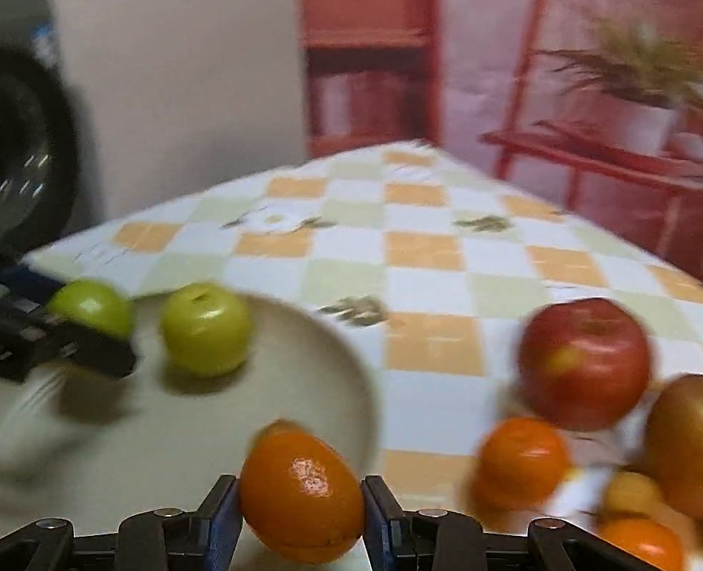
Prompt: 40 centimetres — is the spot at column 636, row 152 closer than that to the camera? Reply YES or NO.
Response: NO

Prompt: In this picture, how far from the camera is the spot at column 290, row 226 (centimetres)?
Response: approximately 42.1 centimetres

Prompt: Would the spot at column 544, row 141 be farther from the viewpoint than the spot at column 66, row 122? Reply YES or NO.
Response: NO

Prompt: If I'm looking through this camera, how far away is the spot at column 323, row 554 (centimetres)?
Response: approximately 12.2 centimetres

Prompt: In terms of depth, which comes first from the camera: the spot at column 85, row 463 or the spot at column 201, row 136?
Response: the spot at column 85, row 463

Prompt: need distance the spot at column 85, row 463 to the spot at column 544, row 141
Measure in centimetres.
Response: approximately 79.6 centimetres

